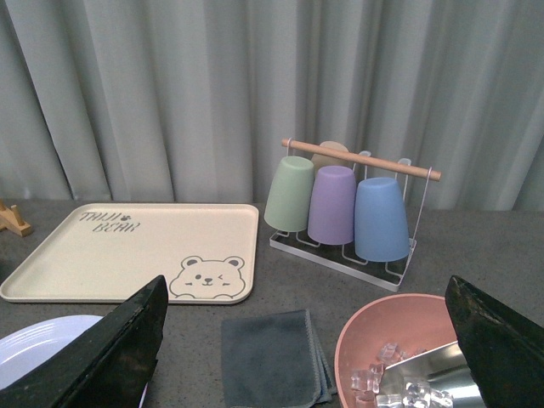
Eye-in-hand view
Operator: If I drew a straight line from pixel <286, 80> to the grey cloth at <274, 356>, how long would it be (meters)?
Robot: ~0.469 m.
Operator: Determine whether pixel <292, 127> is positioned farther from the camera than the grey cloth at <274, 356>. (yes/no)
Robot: Yes.
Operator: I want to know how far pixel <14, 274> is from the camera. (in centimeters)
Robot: ~53.2 cm.
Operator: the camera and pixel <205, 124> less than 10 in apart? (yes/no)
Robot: No.
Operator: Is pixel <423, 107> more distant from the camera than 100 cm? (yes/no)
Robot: No.
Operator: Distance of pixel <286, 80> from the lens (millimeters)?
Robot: ~624 mm.
